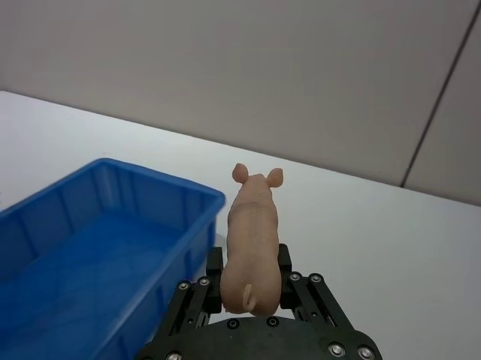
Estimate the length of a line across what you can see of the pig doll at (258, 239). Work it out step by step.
Actual span ≈ 2.8 cm
Opposite edges: (227, 237), (278, 241)
Apparent span = √((278 − 227)² + (241 − 237)²) = 51 px
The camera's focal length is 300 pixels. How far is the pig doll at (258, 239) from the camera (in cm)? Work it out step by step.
Distance from the camera = focal length × actual span ÷ apparent span = 300 × 2.8 ÷ 51 = 16.5 cm
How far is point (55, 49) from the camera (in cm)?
62.4
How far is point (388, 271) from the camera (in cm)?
34.4
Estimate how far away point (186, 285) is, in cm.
14.3
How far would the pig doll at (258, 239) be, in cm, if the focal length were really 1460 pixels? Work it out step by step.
Distance from the camera = focal length × actual span ÷ apparent span = 1460 × 2.8 ÷ 51 = 80.2 cm
